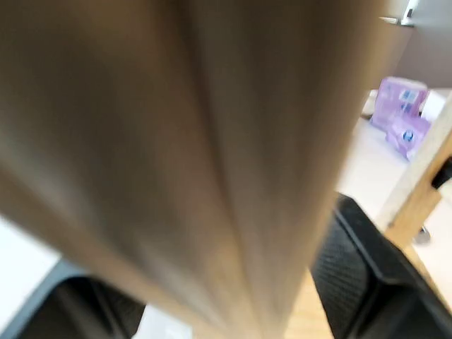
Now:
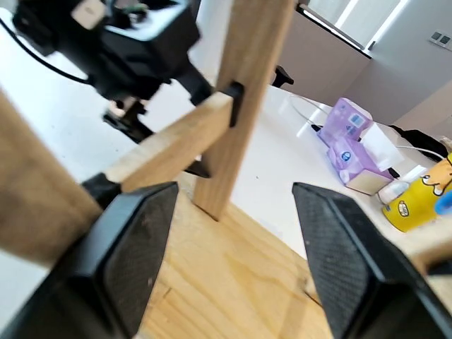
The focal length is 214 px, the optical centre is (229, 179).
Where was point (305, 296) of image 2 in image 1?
hidden
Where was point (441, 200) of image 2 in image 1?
out of view
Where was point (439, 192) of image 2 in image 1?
out of view
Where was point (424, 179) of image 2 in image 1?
out of view
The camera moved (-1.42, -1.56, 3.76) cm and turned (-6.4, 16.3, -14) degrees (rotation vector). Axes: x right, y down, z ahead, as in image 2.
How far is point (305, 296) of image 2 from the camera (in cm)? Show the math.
In image 1: hidden, so can't triangulate
Depth by eye ≈ 24.2 cm
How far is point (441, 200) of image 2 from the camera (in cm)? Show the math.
In image 1: out of view, so can't triangulate
Depth by eye ≈ 38.2 cm
